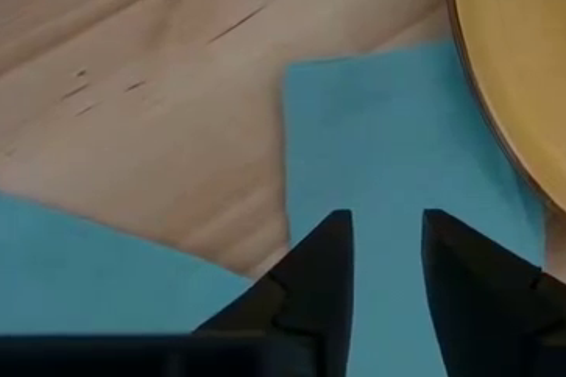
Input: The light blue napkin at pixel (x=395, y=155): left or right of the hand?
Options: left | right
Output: right
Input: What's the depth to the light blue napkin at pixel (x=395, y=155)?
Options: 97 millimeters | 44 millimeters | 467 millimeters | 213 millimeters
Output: 213 millimeters
